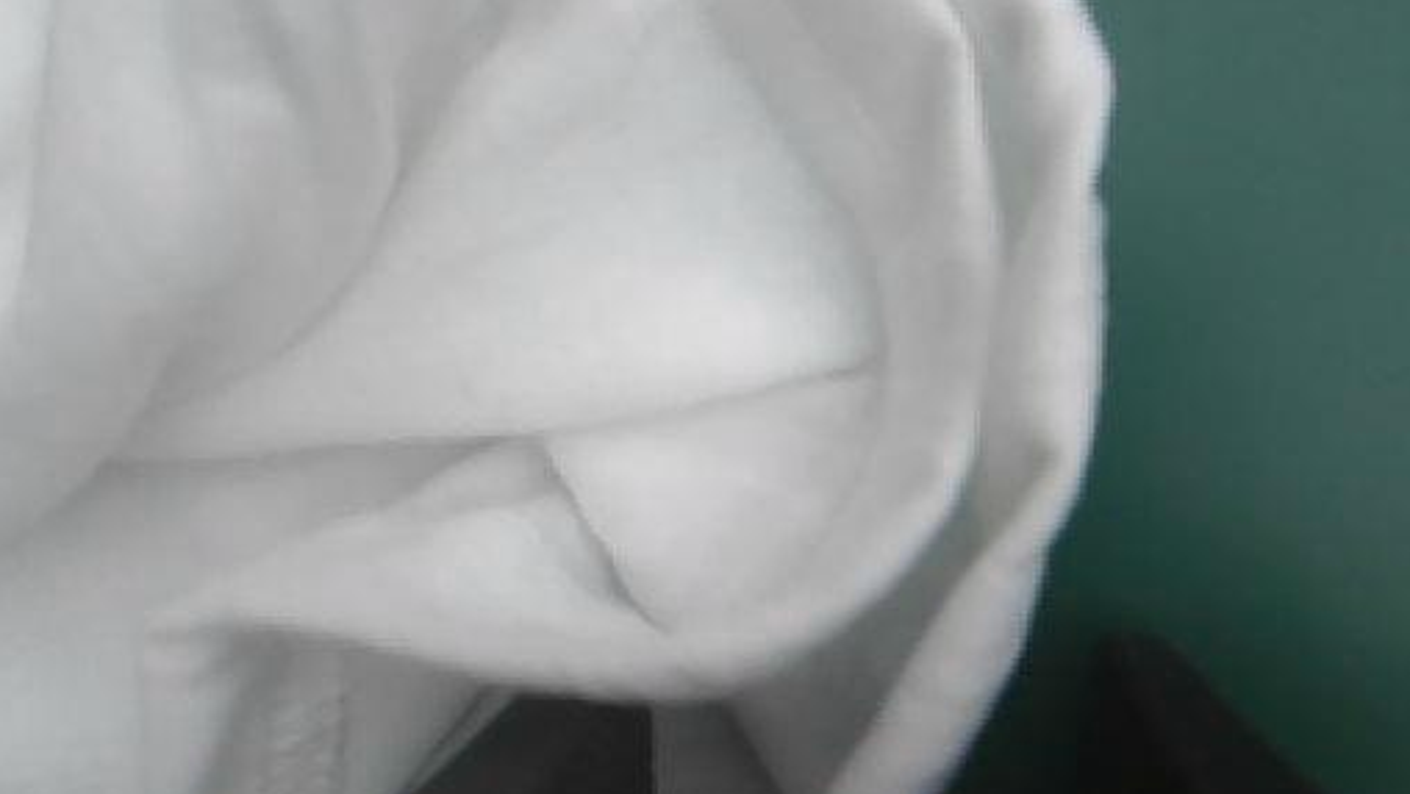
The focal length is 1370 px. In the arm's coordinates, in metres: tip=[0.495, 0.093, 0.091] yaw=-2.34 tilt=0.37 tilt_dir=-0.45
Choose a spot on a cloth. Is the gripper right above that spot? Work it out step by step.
Cloth: at (537, 245)
Where the gripper would land: (866, 728)
Gap right in the picture ~ -0.025 m
Gap up in the picture ~ 0.041 m
Picture right, in the arm's axes = (cos(yaw), sin(yaw)) = (cos(-2.34), sin(-2.34)) = (-0.696, -0.718)
Picture up, in the arm's axes = (-sin(yaw), cos(yaw)) = (0.718, -0.696)
Move = gap right * picture right + gap up * picture up = -0.025 * (-0.696, -0.718) + 0.041 * (0.718, -0.696) = (0.047, -0.011) m
Target = tip + move = (0.495, 0.093) + (0.047, -0.011) = (0.542, 0.082) m
Distance to move = sqrt(0.047**2 + (-0.011)**2) = 0.048 m
Lined up (within 0.02 m)? 0.048 >= 0.02, so no
